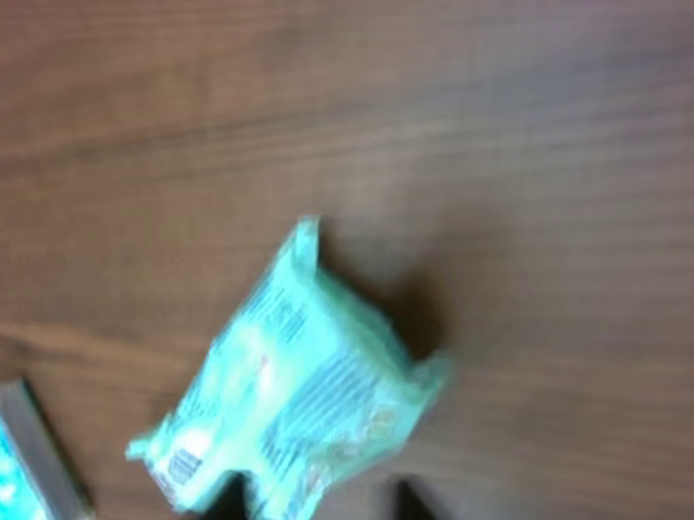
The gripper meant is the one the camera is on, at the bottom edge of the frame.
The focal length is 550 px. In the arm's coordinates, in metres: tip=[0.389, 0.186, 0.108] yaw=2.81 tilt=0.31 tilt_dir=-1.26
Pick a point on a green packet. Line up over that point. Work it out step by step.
Green packet: pixel (309, 395)
Where the gripper would land: (370, 377)
Gap right in the picture ≈ -0.020 m
Gap up in the picture ≈ -0.009 m
Picture right, in the arm's axes = (cos(yaw), sin(yaw)) = (cos(2.81), sin(2.81)) = (-0.946, 0.326)
Picture up, in the arm's axes = (-sin(yaw), cos(yaw)) = (-0.326, -0.946)
Move = gap right · picture right + gap up · picture up = -0.020 · (-0.946, 0.326) + (-0.009) · (-0.326, -0.946) = (0.022, 0.002) m
New position = tip + move = (0.389, 0.186) + (0.022, 0.002) = (0.411, 0.188) m
Distance to move = √(0.022² + 0.002²) = 0.022 m
Lined up before moving (within 0.02 m)? 0.022 ≥ 0.02, so no
